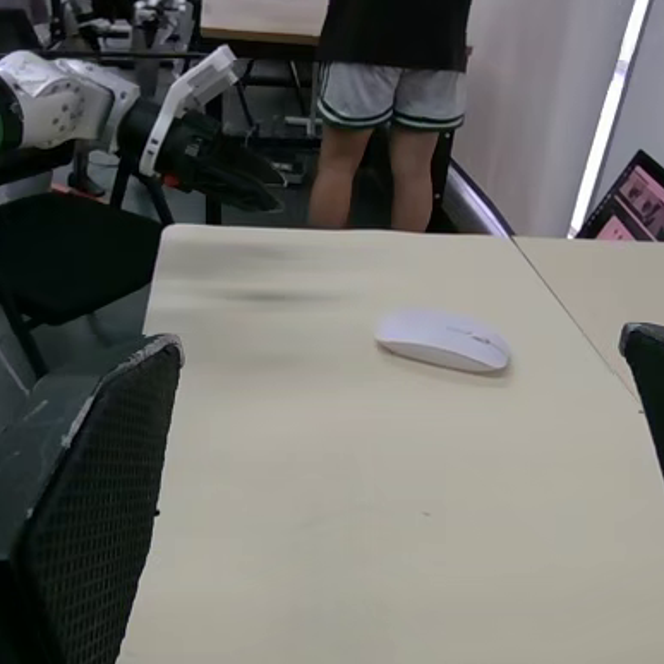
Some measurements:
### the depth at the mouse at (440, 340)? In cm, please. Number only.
54.9

